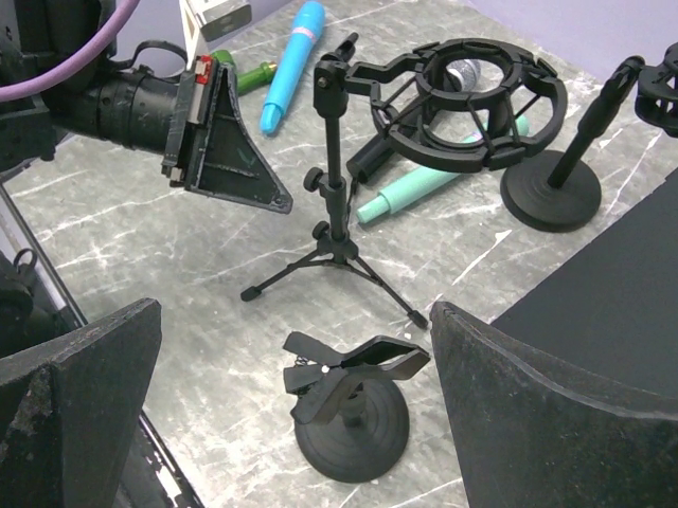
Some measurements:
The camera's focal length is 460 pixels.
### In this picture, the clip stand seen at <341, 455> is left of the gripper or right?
Right.

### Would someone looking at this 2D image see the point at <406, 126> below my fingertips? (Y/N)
N.

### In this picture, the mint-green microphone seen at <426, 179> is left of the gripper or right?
Right.

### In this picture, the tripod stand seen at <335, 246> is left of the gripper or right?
Right.

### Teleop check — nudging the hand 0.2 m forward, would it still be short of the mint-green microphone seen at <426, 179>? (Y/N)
Y.

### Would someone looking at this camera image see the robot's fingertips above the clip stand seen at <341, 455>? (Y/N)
Y.

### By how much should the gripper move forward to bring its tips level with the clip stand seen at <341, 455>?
4.6 cm.

